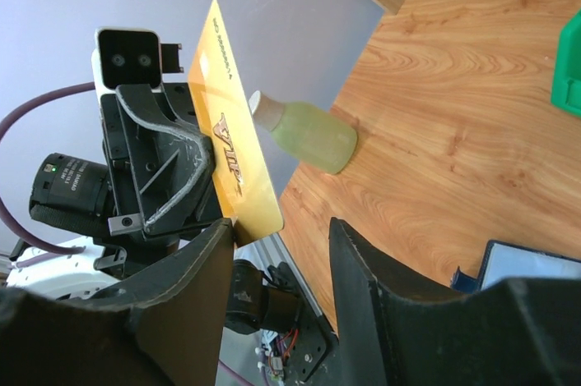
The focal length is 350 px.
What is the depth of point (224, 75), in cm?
12.8
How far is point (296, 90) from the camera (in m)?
0.717
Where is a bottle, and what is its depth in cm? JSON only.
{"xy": [311, 135], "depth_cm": 54.0}
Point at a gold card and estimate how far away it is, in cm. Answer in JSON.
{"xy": [246, 195], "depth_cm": 13.1}
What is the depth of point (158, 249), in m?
0.328
